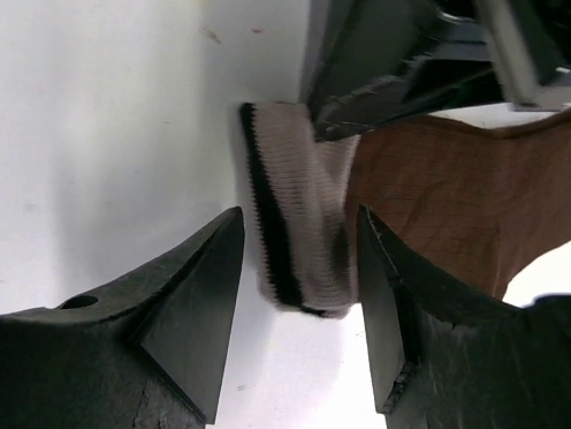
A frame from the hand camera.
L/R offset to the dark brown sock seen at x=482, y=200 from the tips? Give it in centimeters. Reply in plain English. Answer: The lateral move that lines the hand up with the dark brown sock seen at x=482, y=200 is 8.0 centimeters right.
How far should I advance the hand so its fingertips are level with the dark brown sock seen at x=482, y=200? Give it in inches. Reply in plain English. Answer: The along-axis distance from the fingertips to the dark brown sock seen at x=482, y=200 works out to 1.4 inches.
